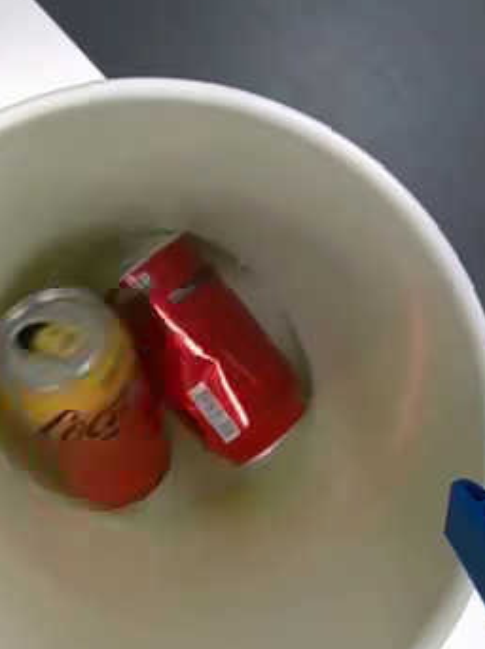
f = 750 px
[INFO] est. distance the crushed red can at [207, 352] to the surface at [216, 503]: 9 cm.
[INFO] closest between the crushed red can at [207, 352] and the surface at [311, 642]: The surface at [311, 642].
[INFO] the surface at [53, 101] observed depth: 21 cm.
[INFO] camera range to the surface at [203, 481]: 43 cm.
[INFO] sensor-to-surface at [216, 503] distance: 41 cm.
